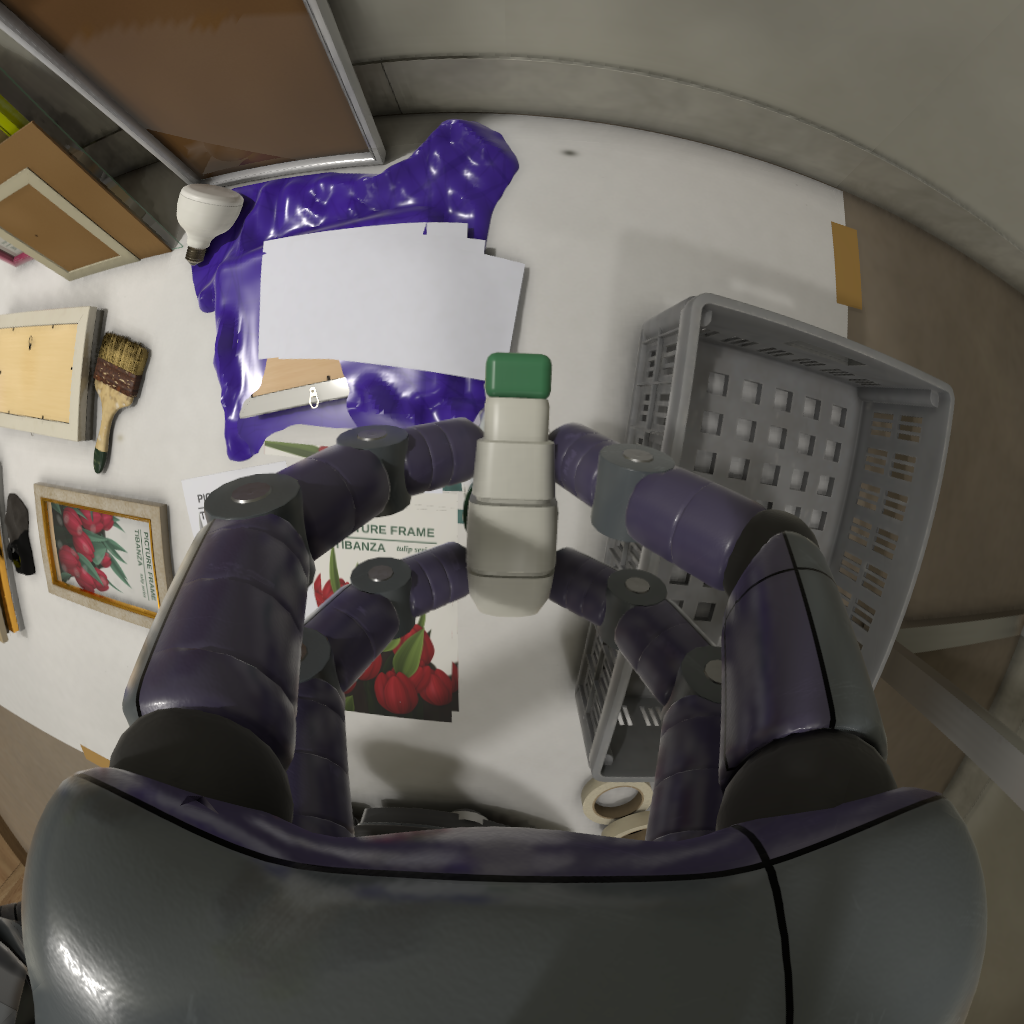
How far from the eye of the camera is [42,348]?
451mm

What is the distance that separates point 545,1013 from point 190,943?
24 mm

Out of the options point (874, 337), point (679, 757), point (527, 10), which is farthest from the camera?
point (874, 337)

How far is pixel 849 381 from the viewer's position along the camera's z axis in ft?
1.568

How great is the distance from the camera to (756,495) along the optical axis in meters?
0.531

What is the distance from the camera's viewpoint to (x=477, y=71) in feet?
1.141

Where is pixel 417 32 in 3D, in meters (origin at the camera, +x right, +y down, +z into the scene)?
(-0.090, -0.458, 0.281)

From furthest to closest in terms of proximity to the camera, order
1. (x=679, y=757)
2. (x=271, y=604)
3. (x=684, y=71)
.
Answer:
(x=684, y=71) > (x=679, y=757) > (x=271, y=604)

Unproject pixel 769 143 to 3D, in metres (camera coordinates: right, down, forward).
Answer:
(0.315, -0.450, 0.396)

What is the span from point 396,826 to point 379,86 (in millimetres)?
945

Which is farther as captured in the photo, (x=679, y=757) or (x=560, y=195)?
(x=560, y=195)

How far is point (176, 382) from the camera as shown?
506mm

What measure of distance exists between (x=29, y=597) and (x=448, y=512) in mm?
910

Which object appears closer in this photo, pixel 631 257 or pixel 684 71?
pixel 684 71

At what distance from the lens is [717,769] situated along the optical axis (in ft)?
0.268

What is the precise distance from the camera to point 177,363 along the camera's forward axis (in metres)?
0.500

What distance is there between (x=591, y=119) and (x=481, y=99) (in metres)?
0.135

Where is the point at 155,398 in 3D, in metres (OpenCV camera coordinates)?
(-0.488, -0.155, 0.510)

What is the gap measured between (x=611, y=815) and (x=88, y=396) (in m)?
1.036

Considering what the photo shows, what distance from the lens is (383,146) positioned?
43.0 centimetres

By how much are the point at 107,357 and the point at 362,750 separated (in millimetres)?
695

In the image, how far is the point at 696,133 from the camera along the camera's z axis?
1.379 feet

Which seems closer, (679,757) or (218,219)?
(679,757)
